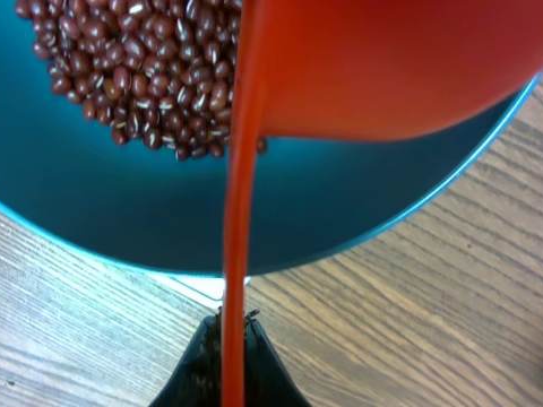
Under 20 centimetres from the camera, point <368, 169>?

Yes

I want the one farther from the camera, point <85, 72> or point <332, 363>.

point <332, 363>

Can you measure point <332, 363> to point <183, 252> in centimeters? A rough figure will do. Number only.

17

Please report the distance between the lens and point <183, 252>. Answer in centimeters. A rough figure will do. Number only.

10

